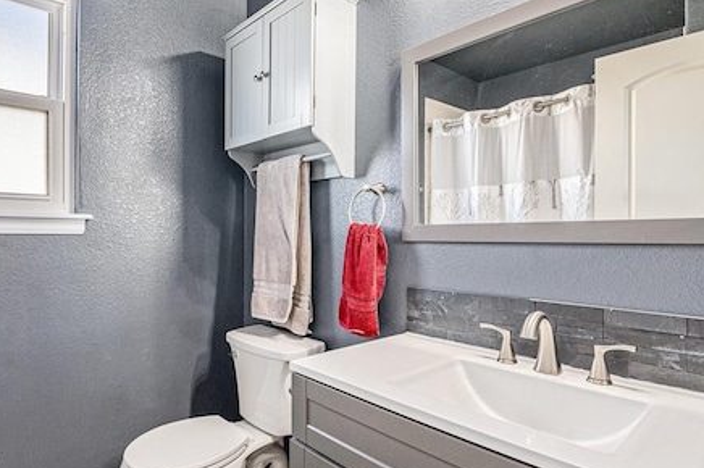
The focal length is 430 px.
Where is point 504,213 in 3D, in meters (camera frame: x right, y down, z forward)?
(0.44, -0.06, 1.30)

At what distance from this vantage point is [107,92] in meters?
1.75

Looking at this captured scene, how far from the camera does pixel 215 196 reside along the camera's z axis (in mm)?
2100

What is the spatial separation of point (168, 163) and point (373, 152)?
0.98m

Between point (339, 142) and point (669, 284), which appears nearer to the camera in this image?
point (669, 284)

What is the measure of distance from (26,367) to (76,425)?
0.32m

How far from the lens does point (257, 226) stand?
1877 mm

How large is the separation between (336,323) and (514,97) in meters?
1.04

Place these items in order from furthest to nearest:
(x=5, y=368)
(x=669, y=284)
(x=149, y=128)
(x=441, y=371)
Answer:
(x=149, y=128), (x=5, y=368), (x=441, y=371), (x=669, y=284)

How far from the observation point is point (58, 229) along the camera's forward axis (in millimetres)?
1617

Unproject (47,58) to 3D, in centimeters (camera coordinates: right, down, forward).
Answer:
(-124, -71, 164)

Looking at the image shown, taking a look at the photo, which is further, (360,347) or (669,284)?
(360,347)

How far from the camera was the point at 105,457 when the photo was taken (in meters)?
1.77

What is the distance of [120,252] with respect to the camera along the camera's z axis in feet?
5.88

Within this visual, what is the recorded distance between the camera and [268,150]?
2.01m

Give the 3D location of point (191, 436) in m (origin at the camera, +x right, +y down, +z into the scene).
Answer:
(-0.60, 0.74, 1.56)

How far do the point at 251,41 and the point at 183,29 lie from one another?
0.42 metres

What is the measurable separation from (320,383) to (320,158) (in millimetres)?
911

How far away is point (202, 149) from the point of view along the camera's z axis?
205cm

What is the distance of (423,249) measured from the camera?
4.88ft

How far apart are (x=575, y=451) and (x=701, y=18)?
95 centimetres

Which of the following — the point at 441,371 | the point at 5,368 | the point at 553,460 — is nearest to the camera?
the point at 553,460

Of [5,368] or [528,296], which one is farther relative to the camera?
[5,368]
